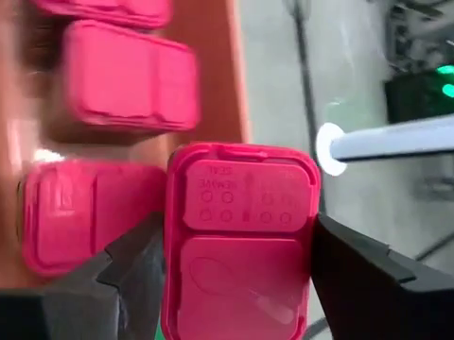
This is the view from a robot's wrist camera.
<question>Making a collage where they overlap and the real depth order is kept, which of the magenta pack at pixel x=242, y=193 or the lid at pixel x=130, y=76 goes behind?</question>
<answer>The lid.</answer>
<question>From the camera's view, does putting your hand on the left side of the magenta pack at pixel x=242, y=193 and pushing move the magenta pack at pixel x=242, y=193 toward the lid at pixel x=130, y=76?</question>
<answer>No.</answer>
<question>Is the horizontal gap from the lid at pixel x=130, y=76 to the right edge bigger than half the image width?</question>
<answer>Yes.</answer>
